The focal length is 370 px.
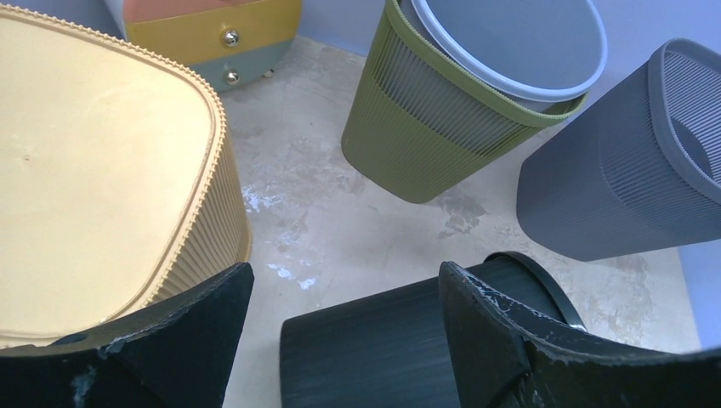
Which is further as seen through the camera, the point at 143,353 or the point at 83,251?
the point at 83,251

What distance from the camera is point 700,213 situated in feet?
1.499

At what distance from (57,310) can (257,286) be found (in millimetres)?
321

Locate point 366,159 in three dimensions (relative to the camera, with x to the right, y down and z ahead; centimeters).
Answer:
(0.1, -7.6, 57.8)

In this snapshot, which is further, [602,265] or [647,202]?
[602,265]

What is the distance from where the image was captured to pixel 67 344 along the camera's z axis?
0.066 m

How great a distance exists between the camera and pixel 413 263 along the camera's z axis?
0.589 metres

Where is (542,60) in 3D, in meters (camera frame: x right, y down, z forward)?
(0.231, -0.193, 0.475)

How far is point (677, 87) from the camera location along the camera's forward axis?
56.1 cm

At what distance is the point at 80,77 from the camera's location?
236 mm

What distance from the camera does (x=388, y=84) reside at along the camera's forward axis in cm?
43.0

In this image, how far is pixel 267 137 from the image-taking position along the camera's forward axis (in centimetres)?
59.2

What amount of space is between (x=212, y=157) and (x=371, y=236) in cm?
36.7

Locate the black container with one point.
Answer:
[383, 348]

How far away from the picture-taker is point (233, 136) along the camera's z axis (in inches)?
22.65

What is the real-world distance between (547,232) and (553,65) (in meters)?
0.306

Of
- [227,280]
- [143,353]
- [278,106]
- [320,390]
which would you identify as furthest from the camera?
[278,106]

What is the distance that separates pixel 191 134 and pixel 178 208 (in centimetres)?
5.3
